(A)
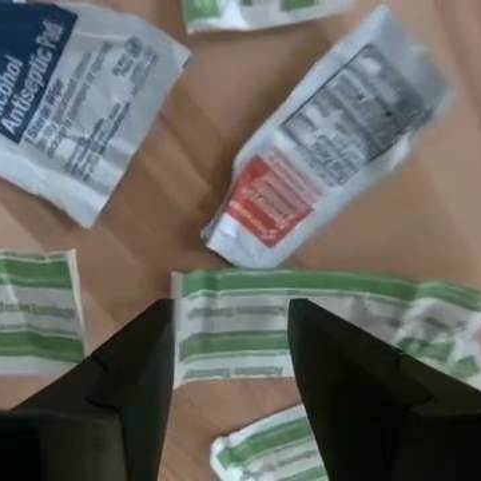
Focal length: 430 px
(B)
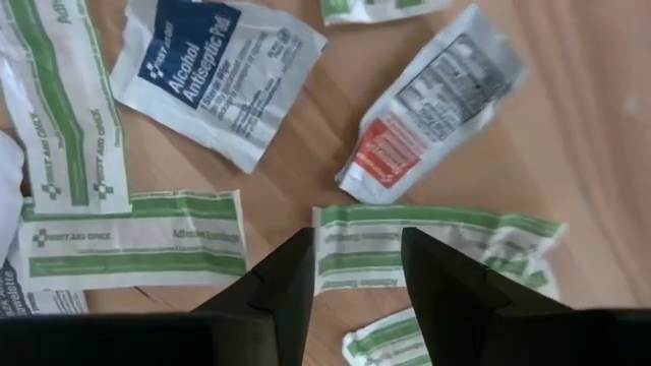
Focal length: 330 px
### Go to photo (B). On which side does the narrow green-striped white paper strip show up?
Right

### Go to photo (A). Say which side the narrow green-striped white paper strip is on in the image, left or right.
Right

